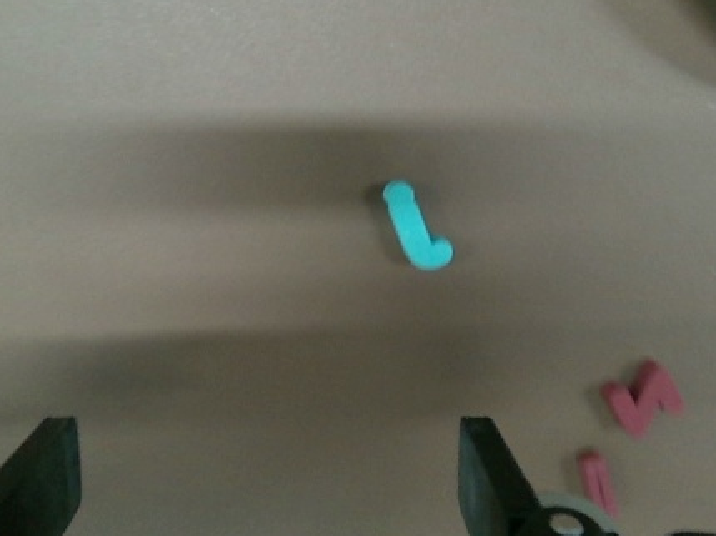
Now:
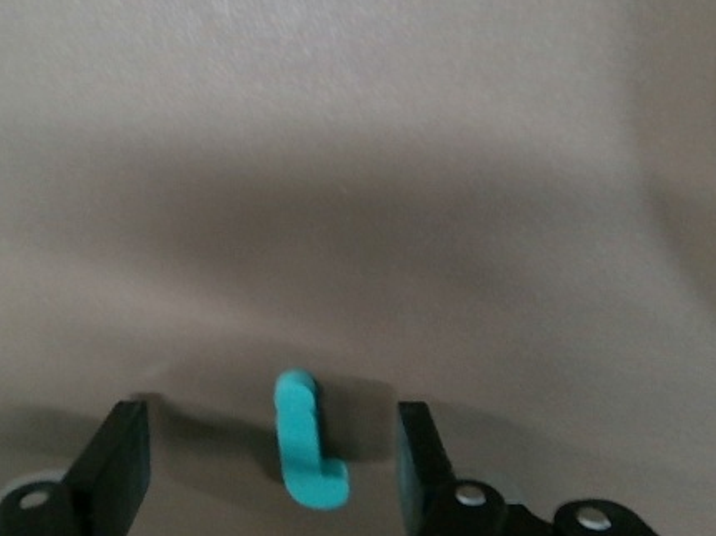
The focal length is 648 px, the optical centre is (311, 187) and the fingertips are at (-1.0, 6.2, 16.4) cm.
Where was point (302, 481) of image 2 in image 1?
[419, 252]
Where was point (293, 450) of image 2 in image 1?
[409, 233]
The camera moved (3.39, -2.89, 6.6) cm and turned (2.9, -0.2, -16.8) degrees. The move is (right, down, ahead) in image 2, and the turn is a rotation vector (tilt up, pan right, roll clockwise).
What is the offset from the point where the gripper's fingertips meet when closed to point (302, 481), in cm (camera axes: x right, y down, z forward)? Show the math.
Match in image 1: (419, 252)
Lens distortion: small
Without the rotation = (419, 252) rotated by (-2.9, 0.2, 16.8) degrees = (394, 314)
Shift in y = 314 - 481 = -167 px
Pixels from centre = 314 - 187 = 127 px
Depth = (focal length * move down - pixels from centre * move ahead) / shift = (648 * (-2.89) - 127 * 6.6) / (-167) = (-1872.72 - 838.2) / (-167) = -2710.92 / (-167) = 16.2 cm
Right of the camera = (x - centre x) * depth / focal length = (302 - 311) * 16.2 / 648 = -0.2 cm
Down from the camera = (y - centre y) * depth / focal length = (481 - 187) * 16.2 / 648 = 7.4 cm
From the fingertips = (right, down, depth) - fingertips = (-0.2, 7.4, 16.2) - (-1.0, 6.2, 16.4) = (0.8, 1.2, -0.2) cm
Between the fingers? maybe
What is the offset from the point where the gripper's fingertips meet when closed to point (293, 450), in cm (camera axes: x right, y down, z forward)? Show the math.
Match in image 1: (409, 233)
Lens distortion: small
Without the rotation = (409, 233) rotated by (-2.9, 0.2, 16.8) degrees = (389, 293)
Shift in y = 293 - 450 = -157 px
Pixels from centre = 293 - 187 = 106 px
Depth = (focal length * move down - pixels from centre * move ahead) / shift = (648 * (-2.89) - 106 * 6.6) / (-157) = (-1872.72 - 699.6) / (-157) = -2572.32 / (-157) = 16.4 cm
Right of the camera = (x - centre x) * depth / focal length = (293 - 311) * 16.4 / 648 = -0.5 cm
Down from the camera = (y - centre y) * depth / focal length = (450 - 187) * 16.4 / 648 = 6.7 cm
From the fingertips = (right, down, depth) - fingertips = (-0.5, 6.7, 16.4) - (-1.0, 6.2, 16.4) = (0.5, 0.5, 0.0) cm
Between the fingers? yes
